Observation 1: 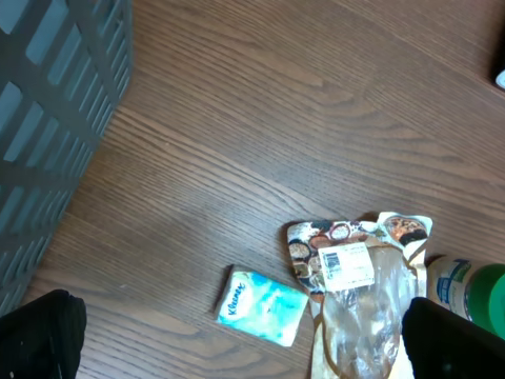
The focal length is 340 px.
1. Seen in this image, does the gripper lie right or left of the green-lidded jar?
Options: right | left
left
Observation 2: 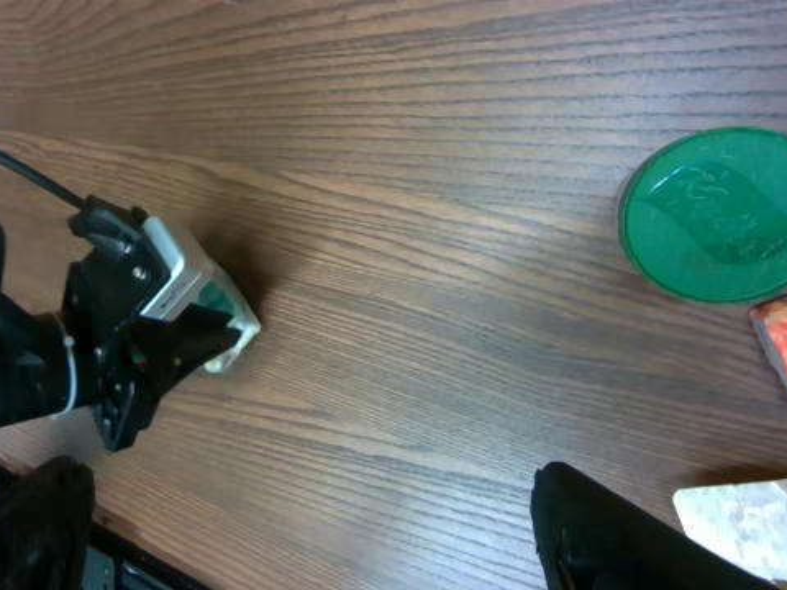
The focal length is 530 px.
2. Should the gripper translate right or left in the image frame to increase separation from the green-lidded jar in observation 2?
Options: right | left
left
